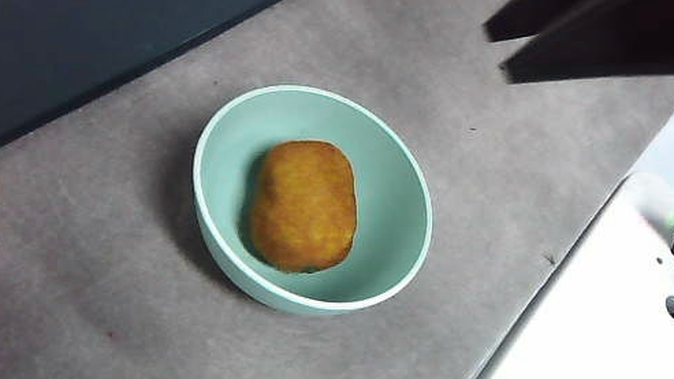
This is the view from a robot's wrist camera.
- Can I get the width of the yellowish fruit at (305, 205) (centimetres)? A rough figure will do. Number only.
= 5
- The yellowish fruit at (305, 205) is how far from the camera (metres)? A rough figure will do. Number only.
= 0.30
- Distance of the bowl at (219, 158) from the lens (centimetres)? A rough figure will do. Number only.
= 31
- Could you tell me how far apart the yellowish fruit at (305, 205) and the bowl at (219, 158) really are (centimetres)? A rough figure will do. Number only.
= 5
